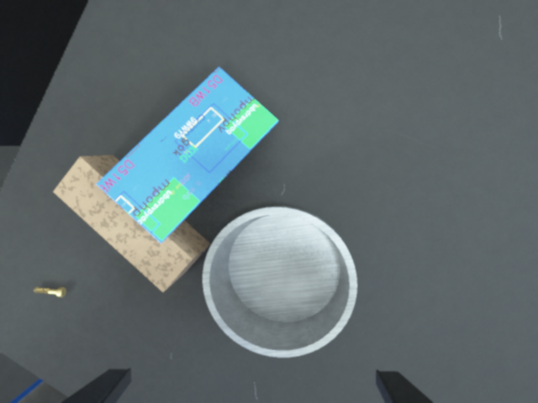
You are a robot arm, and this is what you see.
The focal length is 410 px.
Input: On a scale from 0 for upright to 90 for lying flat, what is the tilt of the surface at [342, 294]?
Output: 9 degrees
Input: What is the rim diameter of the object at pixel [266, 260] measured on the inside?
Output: 9 cm
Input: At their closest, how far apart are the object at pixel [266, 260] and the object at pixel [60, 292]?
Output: 13 cm
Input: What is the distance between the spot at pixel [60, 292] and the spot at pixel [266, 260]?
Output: 16 cm
